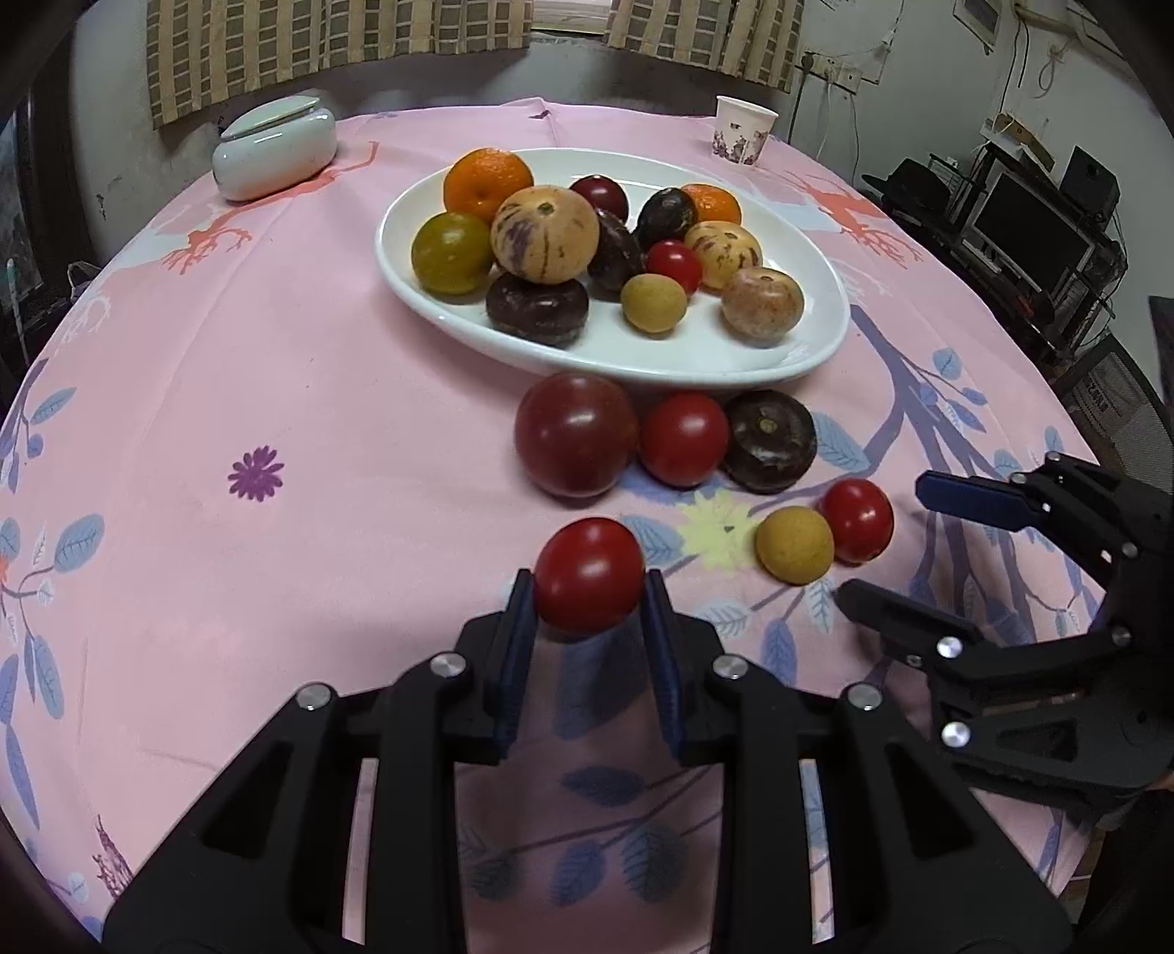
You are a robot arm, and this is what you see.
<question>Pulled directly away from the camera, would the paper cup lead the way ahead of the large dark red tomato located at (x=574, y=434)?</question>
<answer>Yes.</answer>
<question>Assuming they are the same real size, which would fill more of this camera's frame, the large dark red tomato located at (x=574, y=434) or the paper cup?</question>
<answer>The large dark red tomato.</answer>
